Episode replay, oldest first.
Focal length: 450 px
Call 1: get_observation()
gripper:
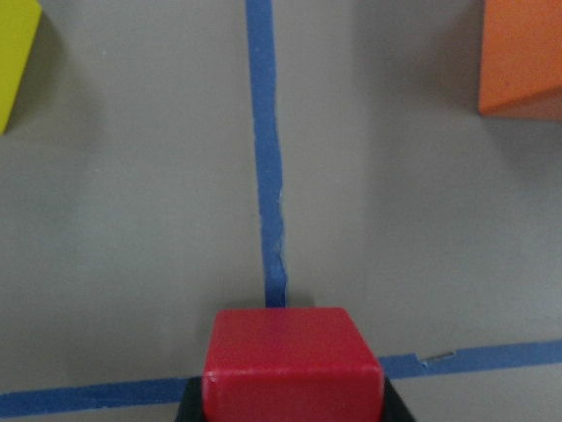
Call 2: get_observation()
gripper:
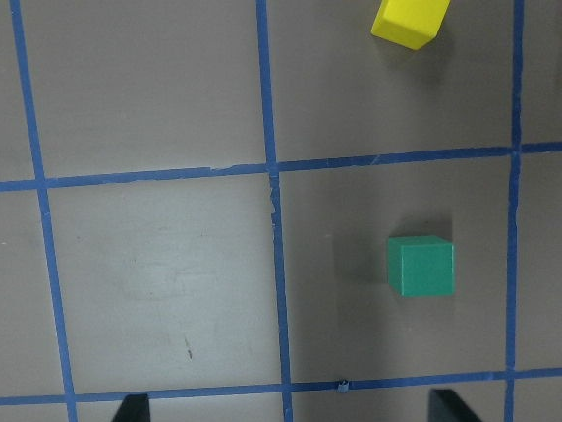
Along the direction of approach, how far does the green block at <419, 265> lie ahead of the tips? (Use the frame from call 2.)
0.267m

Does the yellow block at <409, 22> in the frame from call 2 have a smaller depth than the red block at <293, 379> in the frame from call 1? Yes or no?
no

